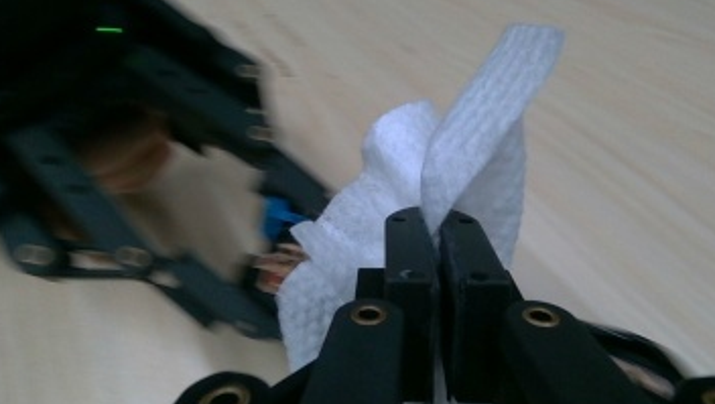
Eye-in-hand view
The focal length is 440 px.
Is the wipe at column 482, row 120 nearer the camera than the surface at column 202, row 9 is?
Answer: yes
